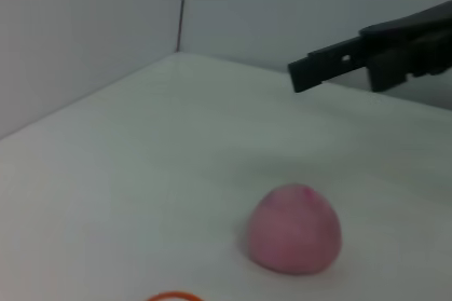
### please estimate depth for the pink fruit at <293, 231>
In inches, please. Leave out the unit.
16.6

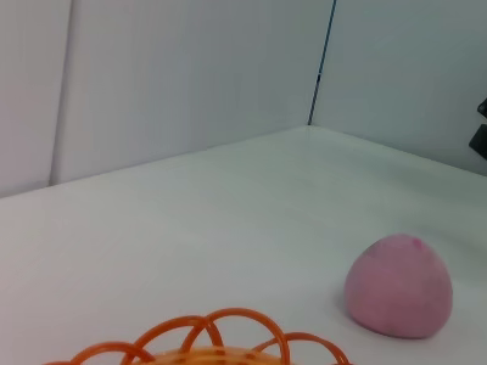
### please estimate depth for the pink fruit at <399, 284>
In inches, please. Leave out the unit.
16.6

